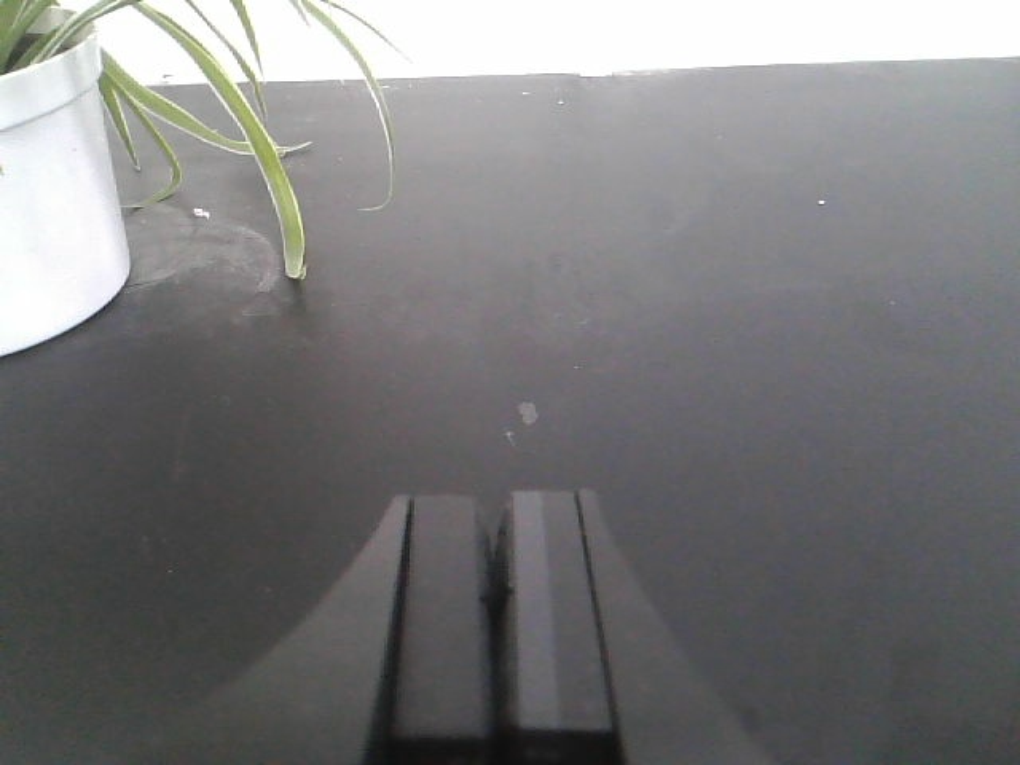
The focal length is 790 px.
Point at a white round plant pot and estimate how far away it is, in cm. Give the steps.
Pixel: (66, 263)
Edge pixels: (64, 51), (64, 330)
Apparent size = 330 − 51 = 279 px
Actual size ≈ 13.6 cm
Depth = focal length × actual size / apparent size = 790 × 13.6 / 279 = 38.5 cm
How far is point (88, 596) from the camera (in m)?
0.270
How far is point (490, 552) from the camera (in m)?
0.104
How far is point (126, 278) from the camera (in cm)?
43.8
